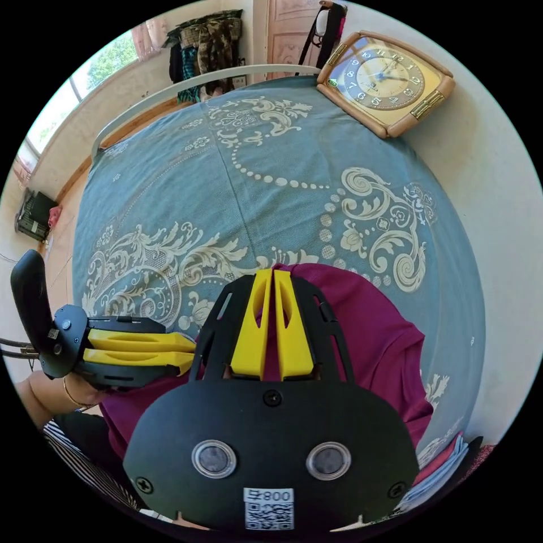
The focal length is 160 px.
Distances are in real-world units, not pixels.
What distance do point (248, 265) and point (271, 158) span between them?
207mm

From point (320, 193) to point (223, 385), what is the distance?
27.2cm

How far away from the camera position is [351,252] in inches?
8.47

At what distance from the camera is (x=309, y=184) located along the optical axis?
233 mm

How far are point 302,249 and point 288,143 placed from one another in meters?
0.233

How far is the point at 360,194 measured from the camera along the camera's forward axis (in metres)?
0.232

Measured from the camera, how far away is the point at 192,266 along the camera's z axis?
0.680 feet

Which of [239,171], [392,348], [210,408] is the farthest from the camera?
[239,171]

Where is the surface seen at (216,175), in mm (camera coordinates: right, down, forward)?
(-92, -178, 235)

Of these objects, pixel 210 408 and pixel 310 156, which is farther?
pixel 310 156

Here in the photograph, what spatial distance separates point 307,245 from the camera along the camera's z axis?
0.707ft

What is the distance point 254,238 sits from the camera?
0.710 feet

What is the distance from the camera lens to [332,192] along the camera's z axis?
0.231 meters

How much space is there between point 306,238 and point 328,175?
140mm

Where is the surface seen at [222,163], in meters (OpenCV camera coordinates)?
(-0.088, -0.211, 0.240)

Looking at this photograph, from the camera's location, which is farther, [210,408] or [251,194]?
[251,194]

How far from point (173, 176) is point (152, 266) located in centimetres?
18.1

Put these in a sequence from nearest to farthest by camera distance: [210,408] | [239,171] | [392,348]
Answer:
[210,408]
[392,348]
[239,171]

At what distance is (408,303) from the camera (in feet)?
0.662

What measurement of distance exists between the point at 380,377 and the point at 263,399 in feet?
0.753

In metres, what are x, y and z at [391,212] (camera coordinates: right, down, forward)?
(0.226, -0.121, 0.228)

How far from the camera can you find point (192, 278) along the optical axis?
20.6 centimetres
